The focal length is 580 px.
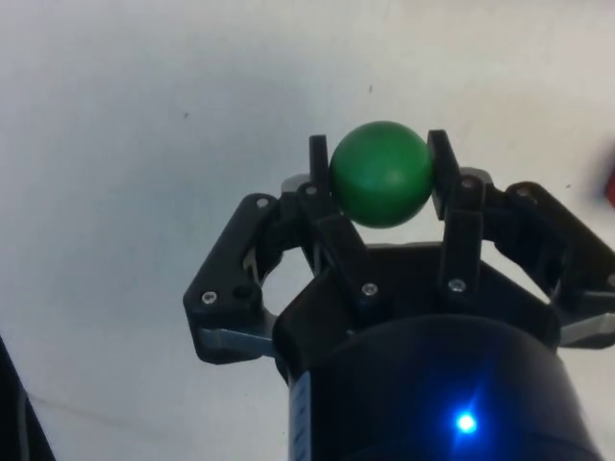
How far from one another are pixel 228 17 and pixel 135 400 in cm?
36.9

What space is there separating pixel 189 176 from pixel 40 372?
259mm

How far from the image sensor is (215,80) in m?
0.35

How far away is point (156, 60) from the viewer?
13.34 inches

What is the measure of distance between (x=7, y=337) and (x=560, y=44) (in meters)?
0.47

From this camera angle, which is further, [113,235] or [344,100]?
[113,235]

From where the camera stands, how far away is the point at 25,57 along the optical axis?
0.34 m

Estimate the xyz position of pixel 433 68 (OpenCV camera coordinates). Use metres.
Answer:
(0.072, -0.100, 0.342)

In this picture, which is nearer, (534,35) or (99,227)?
(534,35)

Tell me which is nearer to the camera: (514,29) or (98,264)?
(514,29)

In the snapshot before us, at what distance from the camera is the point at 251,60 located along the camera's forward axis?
33.9cm

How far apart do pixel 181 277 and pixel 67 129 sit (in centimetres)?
13.7

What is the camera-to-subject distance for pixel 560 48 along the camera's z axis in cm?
33.5

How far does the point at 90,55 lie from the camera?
1.106 feet

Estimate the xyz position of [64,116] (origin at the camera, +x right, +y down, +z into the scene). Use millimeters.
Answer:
(-150, -76, 362)

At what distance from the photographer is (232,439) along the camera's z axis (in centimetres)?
58.6

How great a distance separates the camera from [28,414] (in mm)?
554
